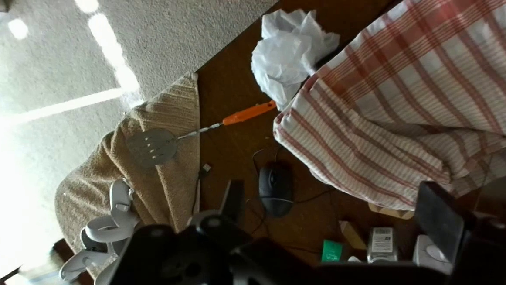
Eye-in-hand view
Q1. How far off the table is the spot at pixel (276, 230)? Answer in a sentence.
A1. Measured up from the table, the spot at pixel (276, 230) is at 0 millimetres.

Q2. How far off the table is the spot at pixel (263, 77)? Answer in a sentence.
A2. Relative to the table, the height of the spot at pixel (263, 77) is 24 millimetres.

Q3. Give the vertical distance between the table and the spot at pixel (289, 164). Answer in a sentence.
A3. Measured up from the table, the spot at pixel (289, 164) is at 0 millimetres.

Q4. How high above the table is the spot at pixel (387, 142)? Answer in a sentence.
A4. Relative to the table, the height of the spot at pixel (387, 142) is 34 millimetres.

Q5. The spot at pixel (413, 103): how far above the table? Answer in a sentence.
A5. The spot at pixel (413, 103) is 23 millimetres above the table.

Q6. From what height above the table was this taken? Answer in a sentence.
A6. The camera is 506 millimetres above the table.

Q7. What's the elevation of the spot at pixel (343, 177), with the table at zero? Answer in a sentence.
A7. Relative to the table, the height of the spot at pixel (343, 177) is 75 millimetres.

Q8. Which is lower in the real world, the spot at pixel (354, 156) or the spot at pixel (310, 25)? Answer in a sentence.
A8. The one that's lower is the spot at pixel (310, 25).

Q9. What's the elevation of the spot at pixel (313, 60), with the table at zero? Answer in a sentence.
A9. Relative to the table, the height of the spot at pixel (313, 60) is 18 millimetres.

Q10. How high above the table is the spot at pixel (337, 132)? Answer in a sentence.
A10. Measured up from the table, the spot at pixel (337, 132) is at 58 millimetres.

